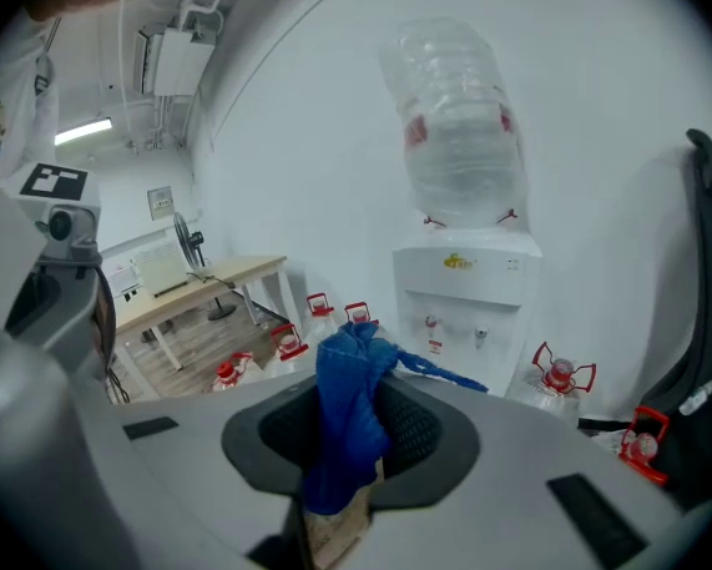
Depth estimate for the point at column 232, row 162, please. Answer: about 1411 millimetres
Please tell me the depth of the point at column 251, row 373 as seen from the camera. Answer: about 666 millimetres
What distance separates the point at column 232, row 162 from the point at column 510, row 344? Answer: about 2270 millimetres
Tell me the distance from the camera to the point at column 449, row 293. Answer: about 376 millimetres
